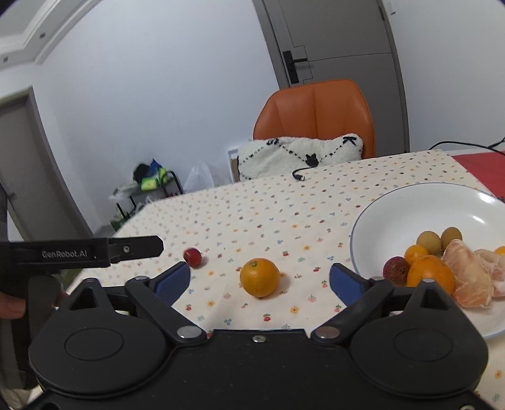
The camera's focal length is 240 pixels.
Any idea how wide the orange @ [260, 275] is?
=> Width-wise, the orange @ [260, 275] comes in at 3.8 centimeters.
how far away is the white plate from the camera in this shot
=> Along the camera's viewing axis, the white plate is 23.2 centimeters out.
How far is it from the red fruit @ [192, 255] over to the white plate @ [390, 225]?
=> The real-world distance between the red fruit @ [192, 255] and the white plate @ [390, 225] is approximately 24.4 centimeters.
